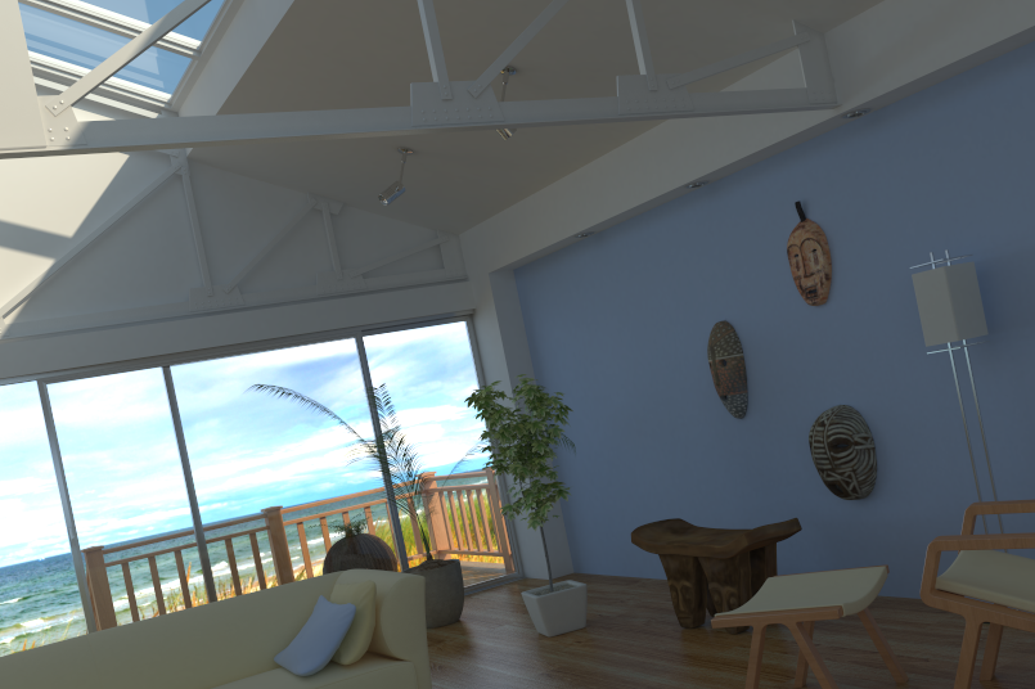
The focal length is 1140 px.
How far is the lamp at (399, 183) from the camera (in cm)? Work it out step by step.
Opposite edges: (410, 148), (385, 205)
Real size ≈ 37.6 cm
Apparent size = √((410 − 385)² + (205 − 148)²) = 62 px
Depth = focal length × real size / apparent size = 1140 × 37.6 / 62 = 691.4 cm
